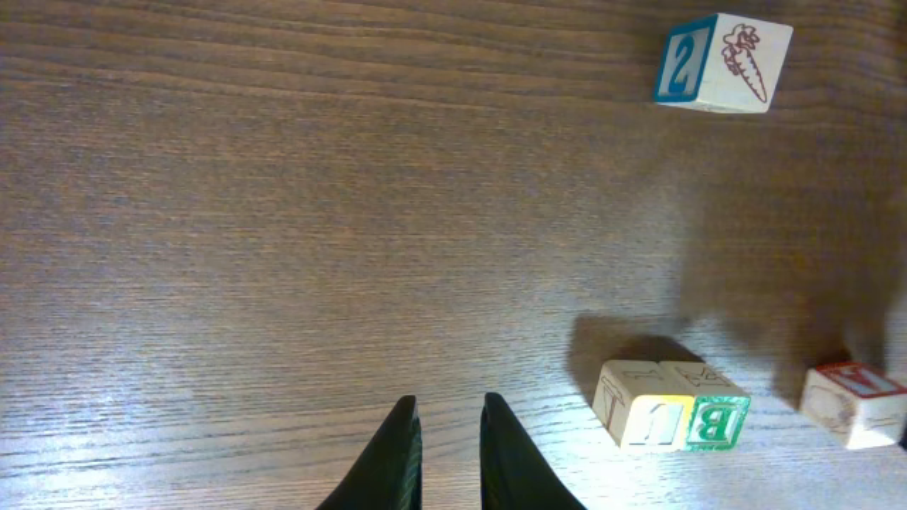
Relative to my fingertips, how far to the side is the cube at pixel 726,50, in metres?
Estimate: 0.096 m right.
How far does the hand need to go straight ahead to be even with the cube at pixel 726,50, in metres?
About 0.105 m along the axis.
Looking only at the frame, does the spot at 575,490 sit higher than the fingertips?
No.
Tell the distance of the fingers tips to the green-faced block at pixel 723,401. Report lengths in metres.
My estimate: 0.169 m.
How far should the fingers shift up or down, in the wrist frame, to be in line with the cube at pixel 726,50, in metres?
Around 0.067 m up, I think.
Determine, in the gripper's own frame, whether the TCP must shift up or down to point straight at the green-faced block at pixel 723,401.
You'd move down.
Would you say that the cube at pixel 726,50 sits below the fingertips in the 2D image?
No.
